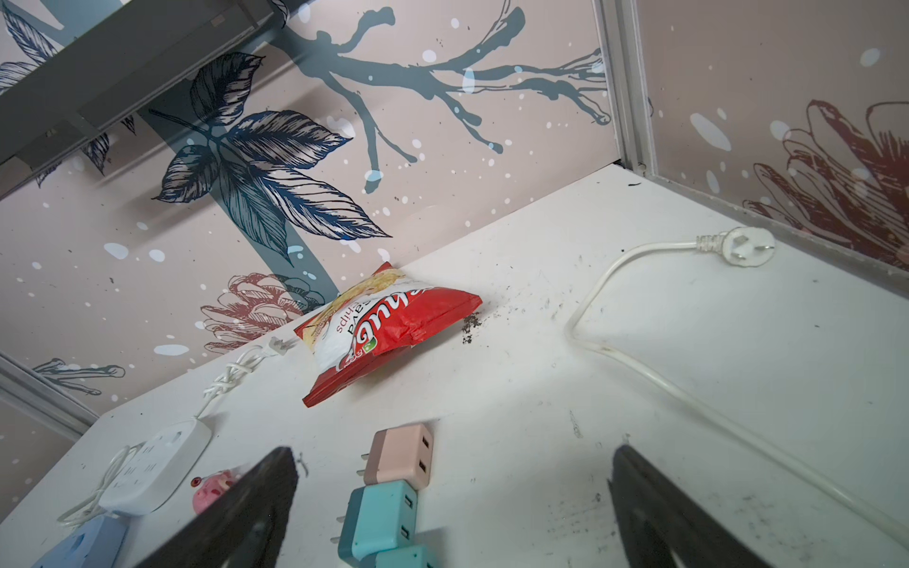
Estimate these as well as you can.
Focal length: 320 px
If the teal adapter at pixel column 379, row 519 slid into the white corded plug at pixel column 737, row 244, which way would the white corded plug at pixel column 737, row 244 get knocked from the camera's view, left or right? Right.
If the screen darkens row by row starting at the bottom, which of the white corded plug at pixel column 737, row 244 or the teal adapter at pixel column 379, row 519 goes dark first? The teal adapter.
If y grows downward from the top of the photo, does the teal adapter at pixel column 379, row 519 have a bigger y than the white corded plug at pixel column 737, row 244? Yes.
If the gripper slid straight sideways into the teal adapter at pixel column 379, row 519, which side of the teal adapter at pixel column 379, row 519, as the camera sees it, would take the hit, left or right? Right.
